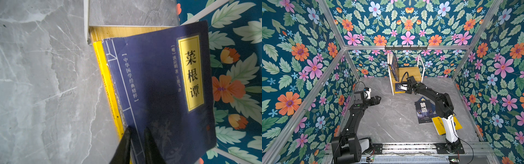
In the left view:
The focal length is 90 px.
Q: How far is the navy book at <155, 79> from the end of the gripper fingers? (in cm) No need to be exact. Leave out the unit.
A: 6
